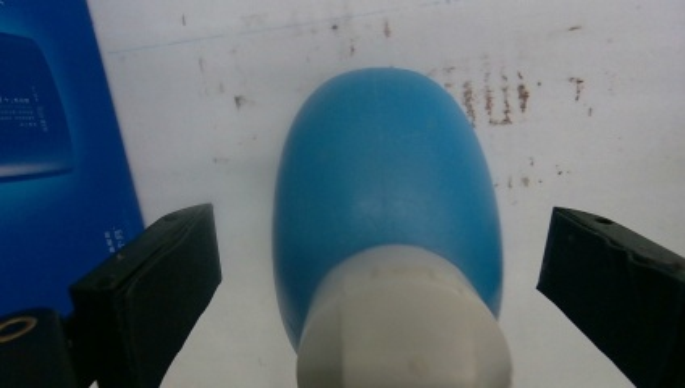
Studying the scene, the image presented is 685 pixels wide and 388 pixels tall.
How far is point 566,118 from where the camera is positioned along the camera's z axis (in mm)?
222

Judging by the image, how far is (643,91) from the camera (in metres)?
0.216

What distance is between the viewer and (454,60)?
0.709 ft

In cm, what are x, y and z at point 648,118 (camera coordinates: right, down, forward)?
(19.4, -4.8, 22.0)

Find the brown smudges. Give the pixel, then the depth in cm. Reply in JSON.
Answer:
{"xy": [522, 92], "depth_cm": 21.9}

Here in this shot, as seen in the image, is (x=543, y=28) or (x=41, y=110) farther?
(x=543, y=28)

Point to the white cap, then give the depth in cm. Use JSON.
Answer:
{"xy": [404, 322], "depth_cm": 5.1}

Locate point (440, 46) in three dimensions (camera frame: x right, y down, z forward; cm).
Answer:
(6.0, -9.1, 21.4)

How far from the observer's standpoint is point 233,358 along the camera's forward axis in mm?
274

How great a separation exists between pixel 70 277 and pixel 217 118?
0.121 m

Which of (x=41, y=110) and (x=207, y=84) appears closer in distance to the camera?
(x=41, y=110)

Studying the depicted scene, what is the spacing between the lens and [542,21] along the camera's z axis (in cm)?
20.9

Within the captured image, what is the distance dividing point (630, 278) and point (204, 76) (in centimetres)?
23.2

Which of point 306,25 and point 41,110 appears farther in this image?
point 306,25

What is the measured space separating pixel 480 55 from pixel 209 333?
274 mm

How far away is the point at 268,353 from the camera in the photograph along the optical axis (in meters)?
0.272

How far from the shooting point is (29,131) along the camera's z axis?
0.168 metres

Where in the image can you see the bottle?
[388,186]

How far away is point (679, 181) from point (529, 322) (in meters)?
0.136

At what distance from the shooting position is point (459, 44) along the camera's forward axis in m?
0.214
